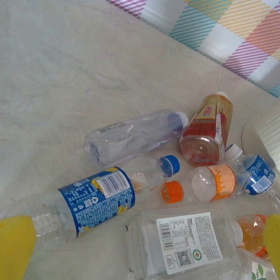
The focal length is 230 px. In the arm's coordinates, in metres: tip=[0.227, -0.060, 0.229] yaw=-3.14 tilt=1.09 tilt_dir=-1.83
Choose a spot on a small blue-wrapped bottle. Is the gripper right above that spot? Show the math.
Small blue-wrapped bottle: at (258, 175)
Going straight down, the gripper lands at: (64, 266)
Offset right in the image ≈ 0.282 m
Offset up in the image ≈ 0.139 m
Image right, in the arm's axes = (cos(yaw), sin(yaw)) = (cos(-3.14), sin(-3.14)) = (-1.000, -0.002)
Image up, in the arm's axes = (-sin(yaw), cos(yaw)) = (0.002, -1.000)
Move = offset right × image right + offset up × image up = 0.282 × (-1.000, -0.002) + 0.139 × (0.002, -1.000) = (-0.282, -0.140) m
New position = tip + move = (0.227, -0.060) + (-0.282, -0.140) = (-0.055, -0.200) m
Distance to move = √((-0.282)² + (-0.140)²) = 0.315 m
Lined up (within 0.02 m)? 0.315 ≥ 0.02, so no
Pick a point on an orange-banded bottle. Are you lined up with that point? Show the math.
Orange-banded bottle: at (215, 183)
Going straight down, the gripper lands at: (64, 266)
Offset right in the image ≈ 0.184 m
Offset up in the image ≈ 0.110 m
Image right, in the arm's axes = (cos(yaw), sin(yaw)) = (cos(-3.14), sin(-3.14)) = (-1.000, -0.002)
Image up, in the arm's axes = (-sin(yaw), cos(yaw)) = (0.002, -1.000)
Move = offset right × image right + offset up × image up = 0.184 × (-1.000, -0.002) + 0.110 × (0.002, -1.000) = (-0.184, -0.110) m
New position = tip + move = (0.227, -0.060) + (-0.184, -0.110) = (0.043, -0.170) m
Distance to move = √((-0.184)² + (-0.110)²) = 0.214 m
Lined up (within 0.02 m)? 0.214 ≥ 0.02, so no
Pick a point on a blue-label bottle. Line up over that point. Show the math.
Blue-label bottle: at (95, 195)
Going straight down, the gripper lands at: (64, 266)
Offset right in the image ≈ 0.011 m
Offset up in the image ≈ 0.065 m
Image right, in the arm's axes = (cos(yaw), sin(yaw)) = (cos(-3.14), sin(-3.14)) = (-1.000, -0.002)
Image up, in the arm's axes = (-sin(yaw), cos(yaw)) = (0.002, -1.000)
Move = offset right × image right + offset up × image up = 0.011 × (-1.000, -0.002) + 0.065 × (0.002, -1.000) = (-0.011, -0.065) m
New position = tip + move = (0.227, -0.060) + (-0.011, -0.065) = (0.216, -0.125) m
Distance to move = √((-0.011)² + (-0.065)²) = 0.066 m
Lined up before the move (within 0.02 m)? 0.066 ≥ 0.02, so no
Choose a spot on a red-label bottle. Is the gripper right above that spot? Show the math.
Red-label bottle: at (209, 125)
Going straight down, the gripper lands at: (64, 266)
Offset right in the image ≈ 0.177 m
Offset up in the image ≈ 0.202 m
Image right, in the arm's axes = (cos(yaw), sin(yaw)) = (cos(-3.14), sin(-3.14)) = (-1.000, -0.002)
Image up, in the arm's axes = (-sin(yaw), cos(yaw)) = (0.002, -1.000)
Move = offset right × image right + offset up × image up = 0.177 × (-1.000, -0.002) + 0.202 × (0.002, -1.000) = (-0.177, -0.202) m
New position = tip + move = (0.227, -0.060) + (-0.177, -0.202) = (0.050, -0.262) m
Distance to move = √((-0.177)² + (-0.202)²) = 0.269 m
Lined up (within 0.02 m)? 0.269 ≥ 0.02, so no
